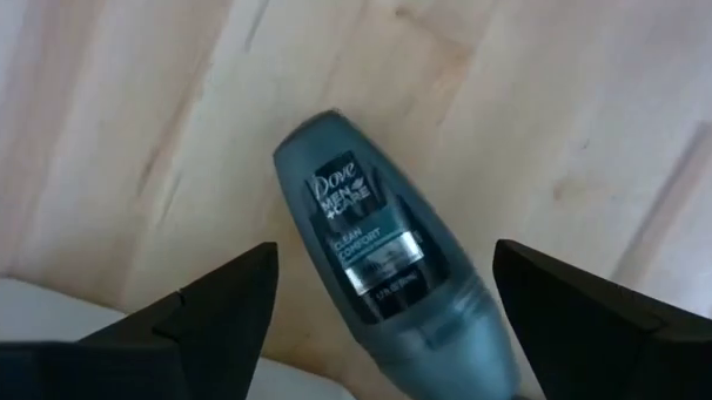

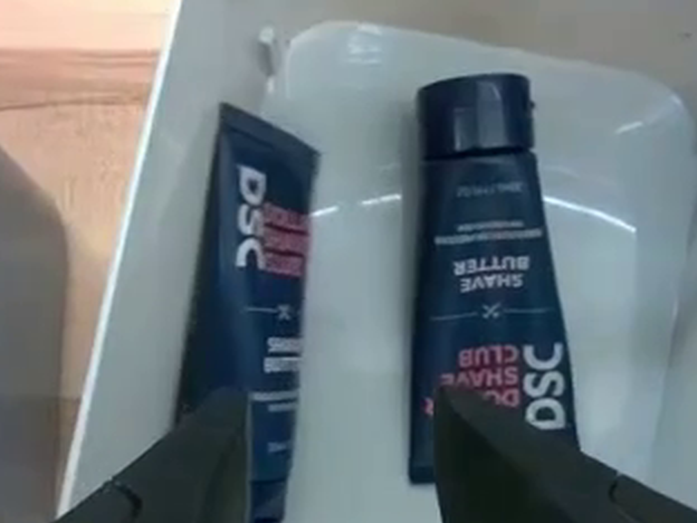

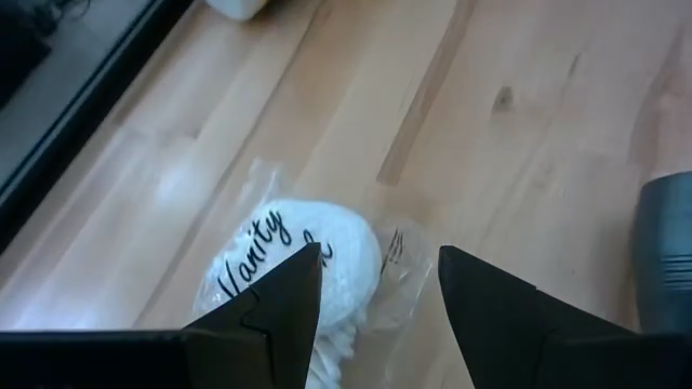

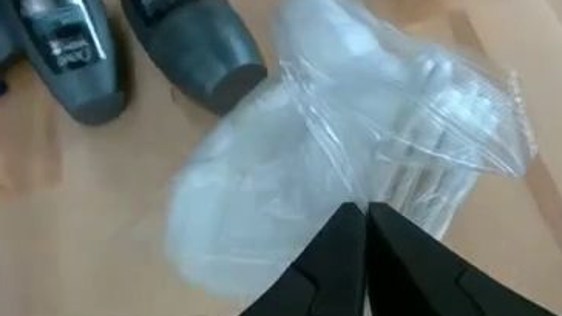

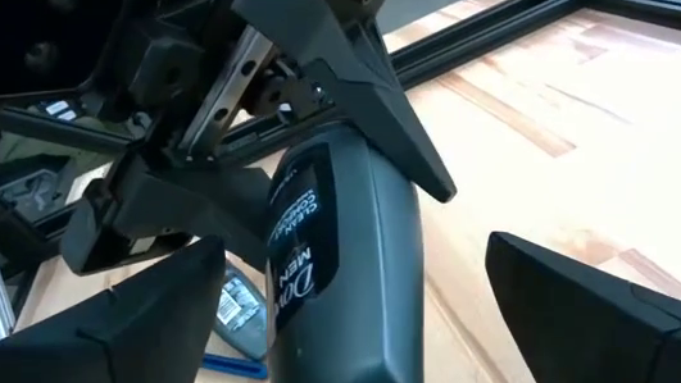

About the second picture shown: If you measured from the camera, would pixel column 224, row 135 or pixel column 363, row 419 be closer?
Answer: Pixel column 224, row 135.
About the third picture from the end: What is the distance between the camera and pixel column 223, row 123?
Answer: About 28.8 centimeters.
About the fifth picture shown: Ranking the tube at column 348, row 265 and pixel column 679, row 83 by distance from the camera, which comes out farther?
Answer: Pixel column 679, row 83.
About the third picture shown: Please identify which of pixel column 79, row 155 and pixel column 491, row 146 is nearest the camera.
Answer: Pixel column 491, row 146.
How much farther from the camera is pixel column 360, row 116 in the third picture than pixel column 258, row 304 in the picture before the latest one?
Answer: 19.0 centimeters.
